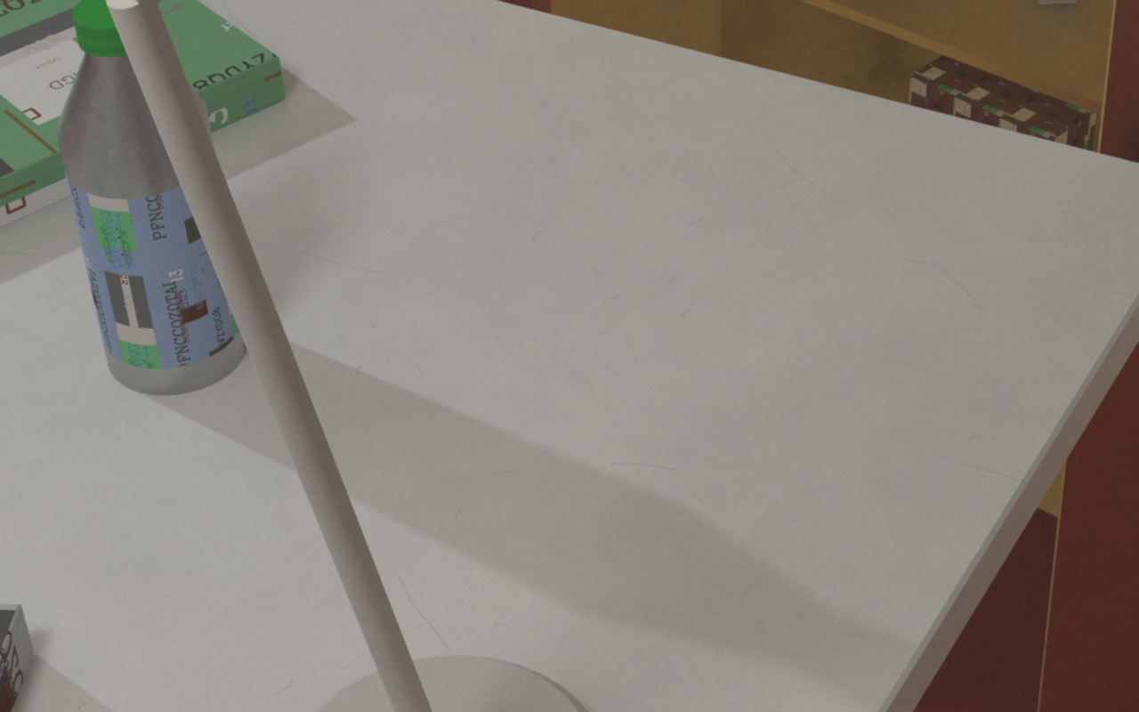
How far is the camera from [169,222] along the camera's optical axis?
968 mm

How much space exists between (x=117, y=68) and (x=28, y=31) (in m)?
0.301

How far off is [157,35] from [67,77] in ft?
1.980

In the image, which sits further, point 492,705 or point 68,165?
point 68,165

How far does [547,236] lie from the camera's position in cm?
109.9

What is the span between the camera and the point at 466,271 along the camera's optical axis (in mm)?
1081

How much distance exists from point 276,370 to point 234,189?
47.8 cm

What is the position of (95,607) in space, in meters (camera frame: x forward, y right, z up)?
(0.922, -0.185, -0.098)

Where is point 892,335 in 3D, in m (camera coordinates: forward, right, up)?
(1.029, 0.141, 0.009)

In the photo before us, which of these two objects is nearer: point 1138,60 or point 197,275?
point 197,275

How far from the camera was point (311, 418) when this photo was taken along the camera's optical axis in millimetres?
697

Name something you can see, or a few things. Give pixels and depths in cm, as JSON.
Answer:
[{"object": "bottle", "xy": [140, 228], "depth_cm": 96.6}]

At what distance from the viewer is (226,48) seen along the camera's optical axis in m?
1.194

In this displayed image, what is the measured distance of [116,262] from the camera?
3.212 ft

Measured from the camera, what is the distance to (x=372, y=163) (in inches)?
45.44

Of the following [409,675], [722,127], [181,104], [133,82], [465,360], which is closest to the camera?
[181,104]

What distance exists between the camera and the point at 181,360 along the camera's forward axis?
3.316 ft

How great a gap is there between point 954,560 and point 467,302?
265mm
